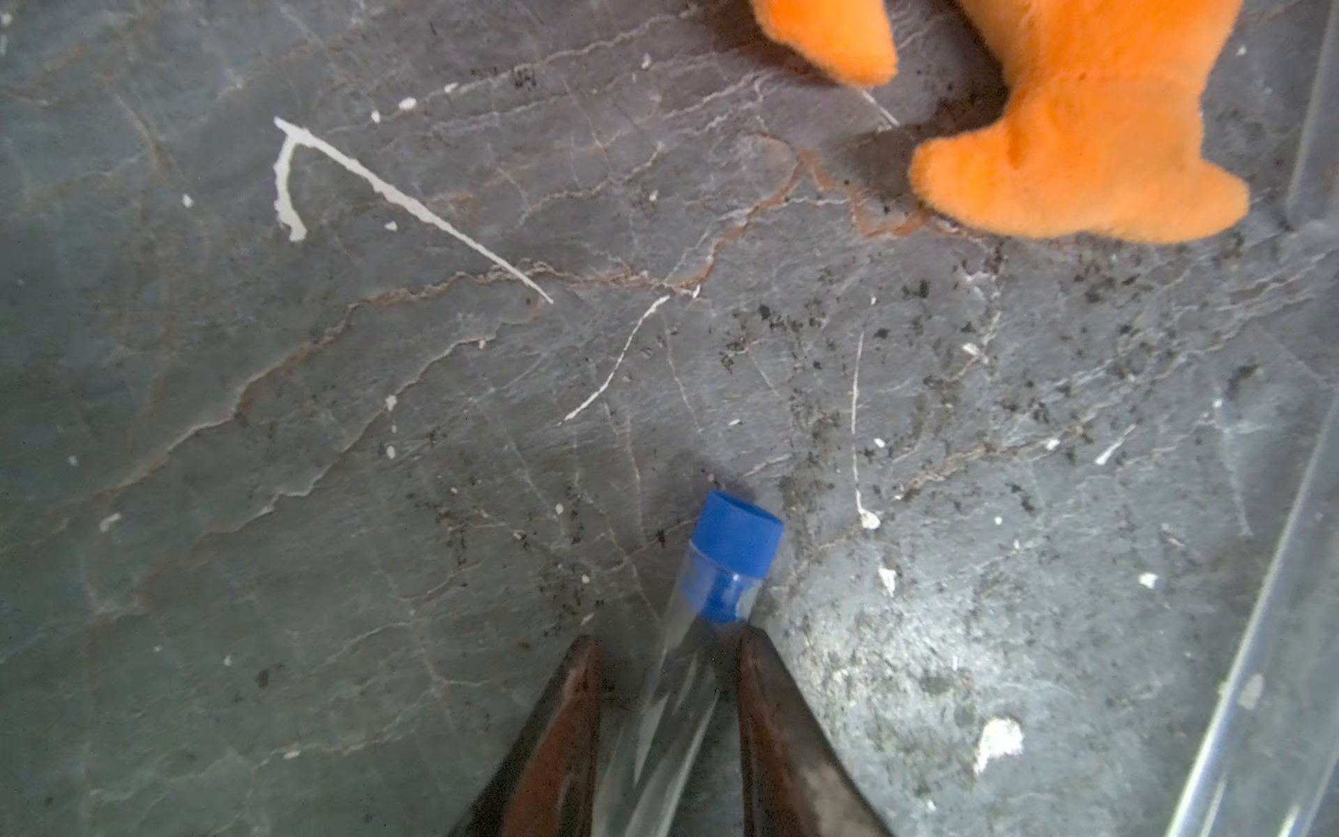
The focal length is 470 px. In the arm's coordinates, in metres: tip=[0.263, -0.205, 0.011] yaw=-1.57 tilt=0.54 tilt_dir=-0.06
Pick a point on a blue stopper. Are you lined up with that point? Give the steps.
Blue stopper: at (736, 536)
Spot straight below the gripper: (669, 664)
Gap right in the image ≈ 0.012 m
Gap up in the image ≈ 0.026 m
Image right, in the arm's axes = (cos(yaw), sin(yaw)) = (cos(-1.57), sin(-1.57)) = (0.001, -1.000)
Image up, in the arm's axes = (-sin(yaw), cos(yaw)) = (1.000, 0.001)
Move = gap right * image right + gap up * image up = 0.012 * (0.001, -1.000) + 0.026 * (1.000, 0.001) = (0.026, -0.012) m
Target = tip + move = (0.263, -0.205) + (0.026, -0.012) = (0.289, -0.217) m
Distance to move = sqrt(0.026^2 + (-0.012)^2) = 0.029 m
Lined up (within 0.02 m)? 0.029 >= 0.02, so no
